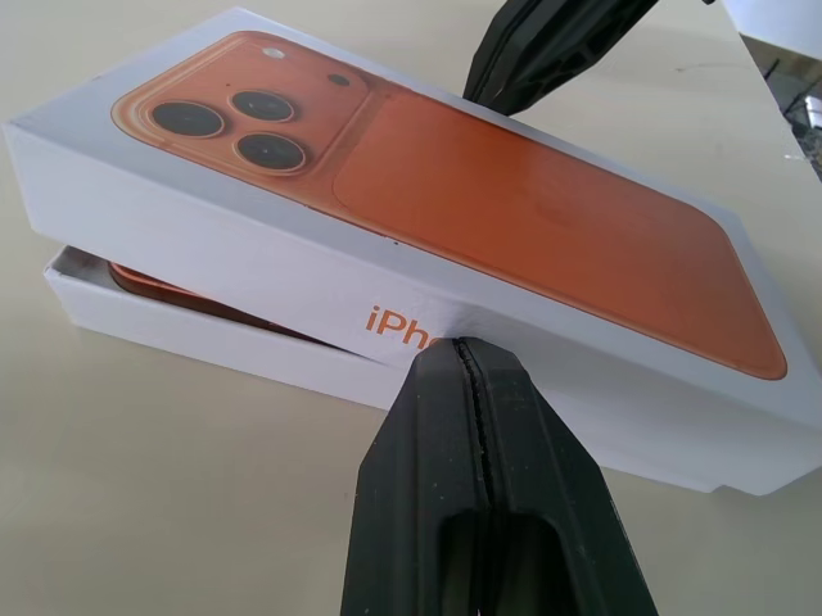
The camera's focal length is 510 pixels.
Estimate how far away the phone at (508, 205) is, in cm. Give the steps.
Real size ≈ 15.8 cm
Opposite edges: (166, 72), (759, 304)
Size in the image = √((759 − 166)² + (304 − 72)²) = 637 px
Distance from the camera = focal length × real size ÷ size in the image = 510 × 15.8 ÷ 637 = 12.6 cm
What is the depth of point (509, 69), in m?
0.155
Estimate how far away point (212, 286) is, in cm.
10.5
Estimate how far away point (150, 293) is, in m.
0.120
